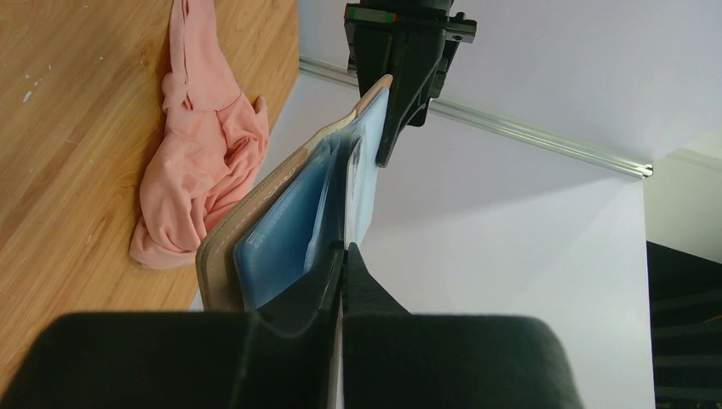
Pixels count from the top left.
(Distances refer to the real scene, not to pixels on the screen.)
Q1. how far between the spot at pixel (514, 262) and the spot at pixel (284, 45)
A1. About 67.3 centimeters.

Q2. What's the distance between the spot at pixel (694, 22) and the spot at pixel (98, 146)?
A2. About 88.3 centimeters.

Q3. Where along the depth axis is the spot at pixel (284, 45), counting from the camera?
A3. About 74.4 centimeters.

Q4. What is the depth value of the spot at pixel (98, 146)?
A4. About 32.6 centimeters.

Q5. Looking at this photo, is the spot at pixel (514, 262) or the spot at pixel (694, 22) farther from where the picture was taken?
A5. The spot at pixel (514, 262).

